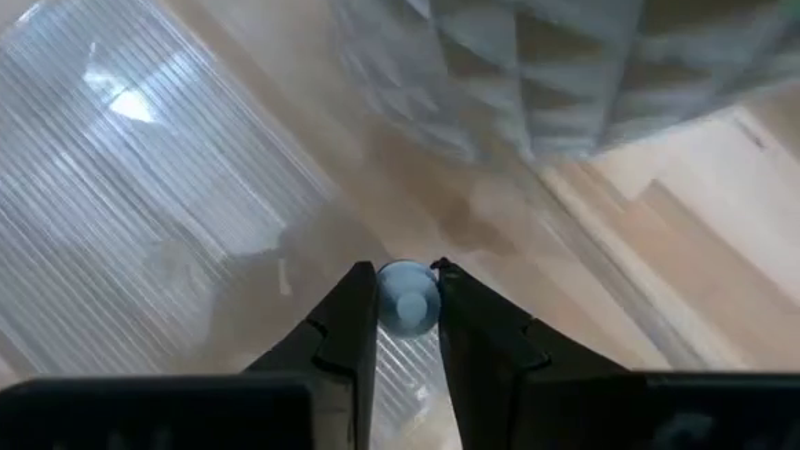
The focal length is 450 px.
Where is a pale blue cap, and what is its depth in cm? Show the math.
Location: (402, 297)
Edges: (408, 260), (410, 337)
Apparent span = sqrt((410 - 408)^2 + (337 - 260)^2) = 77 px
Actual span: about 1.7 cm
Depth = focal length * actual span / apparent span = 450 * 1.7 / 77 = 9.9 cm
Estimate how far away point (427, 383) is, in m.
0.161
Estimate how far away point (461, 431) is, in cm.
8.3
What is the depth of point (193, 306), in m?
0.160
